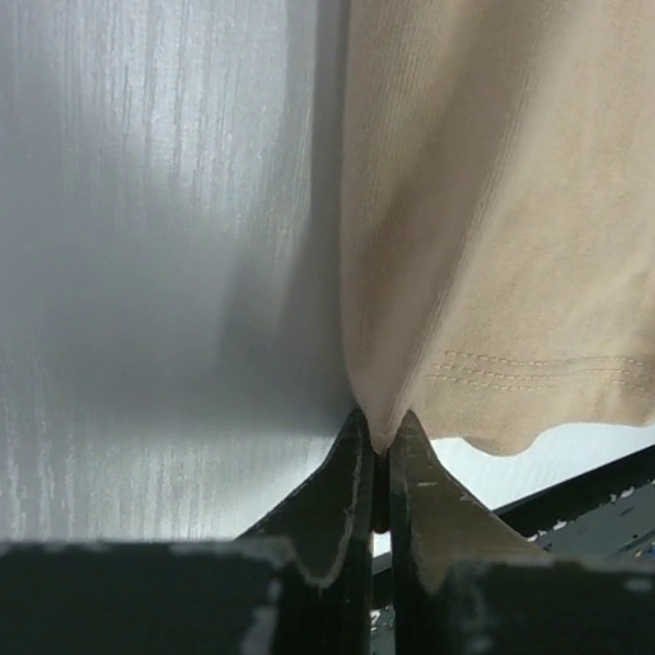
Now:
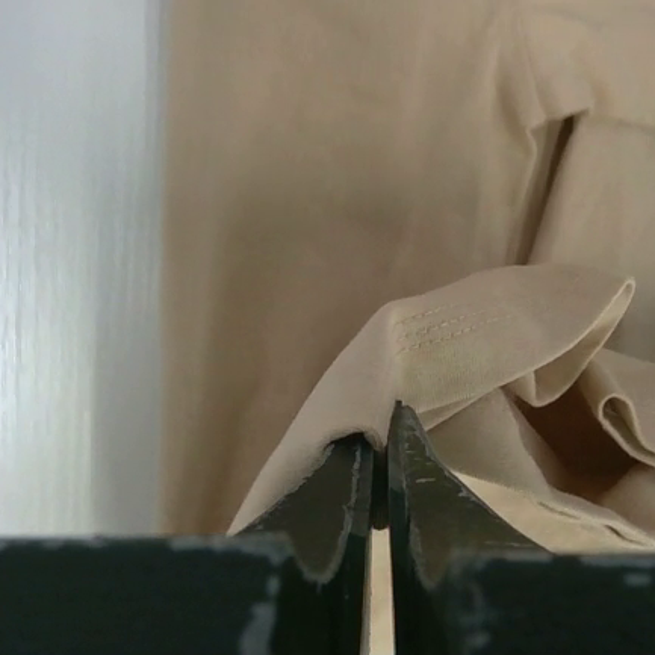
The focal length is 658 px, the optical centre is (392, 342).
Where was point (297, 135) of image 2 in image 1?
out of view
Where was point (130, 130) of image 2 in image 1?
out of view
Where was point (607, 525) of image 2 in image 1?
out of view
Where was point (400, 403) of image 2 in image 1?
moved
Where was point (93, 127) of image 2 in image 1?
out of view
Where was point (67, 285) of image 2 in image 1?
out of view
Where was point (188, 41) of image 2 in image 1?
out of view
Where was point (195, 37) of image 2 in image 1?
out of view
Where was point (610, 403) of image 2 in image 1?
out of view
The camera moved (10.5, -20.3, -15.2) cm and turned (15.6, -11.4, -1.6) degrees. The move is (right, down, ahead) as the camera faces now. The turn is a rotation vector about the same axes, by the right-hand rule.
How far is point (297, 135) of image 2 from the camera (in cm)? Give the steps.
Same point in image 1: out of view, so can't triangulate
Depth ≈ 20.3 cm
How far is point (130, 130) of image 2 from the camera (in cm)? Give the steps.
Same point in image 1: out of view, so can't triangulate
Depth ≈ 18.4 cm
